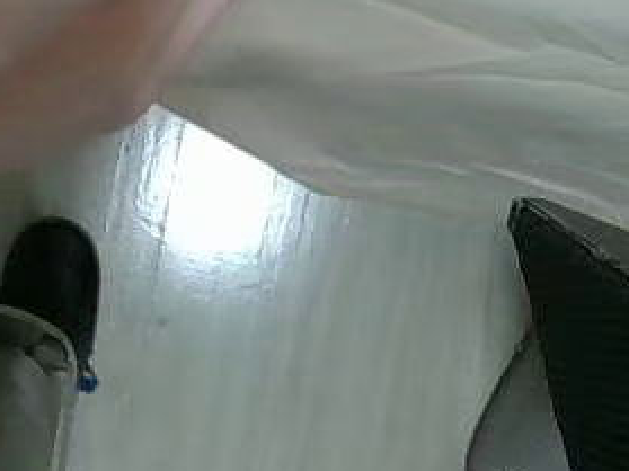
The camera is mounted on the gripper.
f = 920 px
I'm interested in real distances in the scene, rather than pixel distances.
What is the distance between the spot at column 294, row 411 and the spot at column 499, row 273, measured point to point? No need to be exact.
17 cm

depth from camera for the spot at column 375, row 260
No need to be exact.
67 cm

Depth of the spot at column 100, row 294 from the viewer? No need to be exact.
65 cm

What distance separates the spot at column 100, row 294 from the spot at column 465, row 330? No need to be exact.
26 cm

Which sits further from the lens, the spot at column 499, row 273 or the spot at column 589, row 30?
the spot at column 499, row 273

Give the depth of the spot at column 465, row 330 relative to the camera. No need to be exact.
68 cm

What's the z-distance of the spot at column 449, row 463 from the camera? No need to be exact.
69 cm

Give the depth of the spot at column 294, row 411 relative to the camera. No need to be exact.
67 cm

